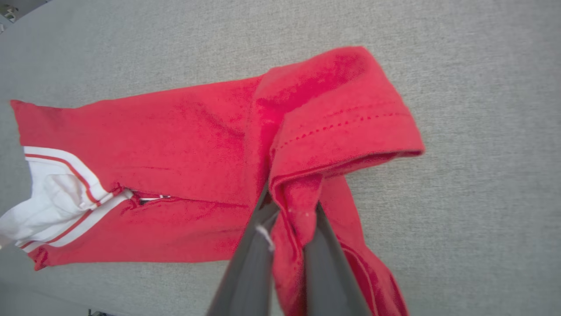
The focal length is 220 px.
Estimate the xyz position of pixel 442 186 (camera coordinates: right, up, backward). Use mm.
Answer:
(107, -19, -138)

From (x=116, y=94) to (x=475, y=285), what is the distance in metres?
0.346

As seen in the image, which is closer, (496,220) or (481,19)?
(496,220)

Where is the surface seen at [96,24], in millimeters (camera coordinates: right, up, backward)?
(-242, 175, -271)

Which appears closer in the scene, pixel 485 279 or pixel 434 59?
pixel 485 279

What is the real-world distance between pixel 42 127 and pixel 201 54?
0.597ft

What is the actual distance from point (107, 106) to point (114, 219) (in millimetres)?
109

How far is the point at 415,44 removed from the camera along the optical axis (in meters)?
0.157

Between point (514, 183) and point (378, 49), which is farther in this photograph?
point (378, 49)

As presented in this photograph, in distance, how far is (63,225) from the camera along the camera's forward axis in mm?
190

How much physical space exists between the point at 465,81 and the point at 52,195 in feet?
1.112

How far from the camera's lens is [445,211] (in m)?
0.136

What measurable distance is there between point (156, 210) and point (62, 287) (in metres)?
0.178

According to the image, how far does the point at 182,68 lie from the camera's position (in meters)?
0.208

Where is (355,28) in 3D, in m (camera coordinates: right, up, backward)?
(0.061, 0.104, -0.172)

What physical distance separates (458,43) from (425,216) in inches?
4.98

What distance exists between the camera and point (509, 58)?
140 mm

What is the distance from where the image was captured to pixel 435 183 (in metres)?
0.140

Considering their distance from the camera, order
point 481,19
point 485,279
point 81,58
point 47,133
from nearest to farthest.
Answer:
point 485,279, point 481,19, point 47,133, point 81,58

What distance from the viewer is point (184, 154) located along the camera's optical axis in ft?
0.588

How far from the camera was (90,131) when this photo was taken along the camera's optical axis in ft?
0.673

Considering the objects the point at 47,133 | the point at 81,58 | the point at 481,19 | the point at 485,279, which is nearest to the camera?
the point at 485,279

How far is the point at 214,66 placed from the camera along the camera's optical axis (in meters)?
0.199
